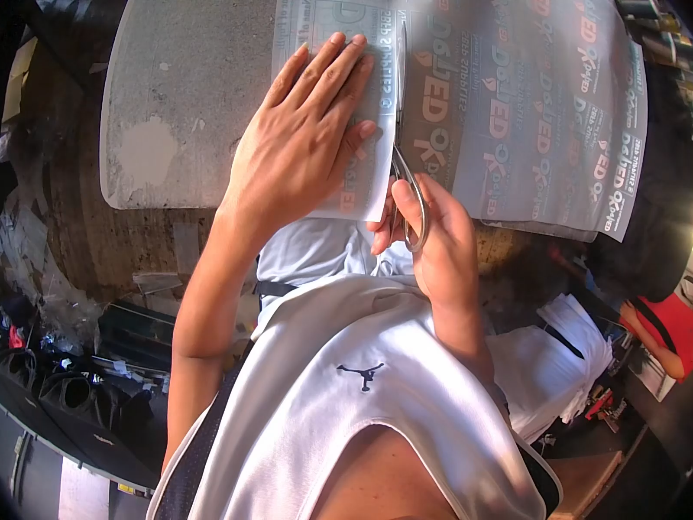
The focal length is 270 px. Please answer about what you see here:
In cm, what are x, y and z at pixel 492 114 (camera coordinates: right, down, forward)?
(17.8, -17.5, 25.3)

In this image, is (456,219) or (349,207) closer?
(456,219)

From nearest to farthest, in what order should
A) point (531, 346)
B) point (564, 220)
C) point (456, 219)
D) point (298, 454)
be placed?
1. point (298, 454)
2. point (456, 219)
3. point (564, 220)
4. point (531, 346)

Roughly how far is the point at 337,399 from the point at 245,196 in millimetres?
199

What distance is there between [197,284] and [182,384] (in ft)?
0.439

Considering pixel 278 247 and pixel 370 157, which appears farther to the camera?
pixel 278 247

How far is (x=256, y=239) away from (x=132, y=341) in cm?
118.4

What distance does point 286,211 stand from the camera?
0.714ft

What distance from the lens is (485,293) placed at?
56.25 inches

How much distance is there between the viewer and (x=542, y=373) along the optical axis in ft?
2.131

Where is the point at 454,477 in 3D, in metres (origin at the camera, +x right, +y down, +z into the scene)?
(0.091, 0.184, 0.156)

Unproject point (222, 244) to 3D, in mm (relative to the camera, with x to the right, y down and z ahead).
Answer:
(-110, -13, 221)

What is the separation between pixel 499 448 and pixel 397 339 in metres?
0.201

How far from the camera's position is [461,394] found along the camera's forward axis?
0.246 metres

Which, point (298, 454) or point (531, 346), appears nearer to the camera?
point (298, 454)

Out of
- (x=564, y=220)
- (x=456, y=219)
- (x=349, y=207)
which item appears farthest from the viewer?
(x=564, y=220)

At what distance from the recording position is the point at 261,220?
0.212 meters

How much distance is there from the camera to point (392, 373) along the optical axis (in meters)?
0.275

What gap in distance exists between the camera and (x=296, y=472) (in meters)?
0.160

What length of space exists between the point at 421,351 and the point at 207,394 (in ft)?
0.880

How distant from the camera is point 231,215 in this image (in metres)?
0.210

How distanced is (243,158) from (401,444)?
0.283 metres

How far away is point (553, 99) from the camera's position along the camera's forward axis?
25.5 cm
